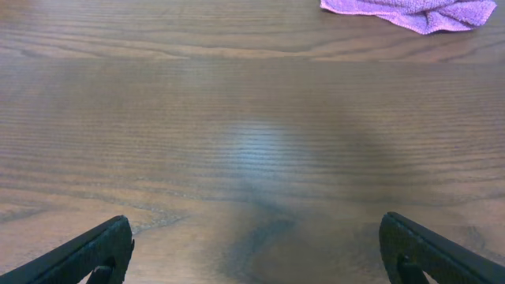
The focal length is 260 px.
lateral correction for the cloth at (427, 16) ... 22 cm right
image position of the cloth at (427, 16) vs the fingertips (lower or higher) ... higher
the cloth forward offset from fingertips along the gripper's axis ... 28 cm
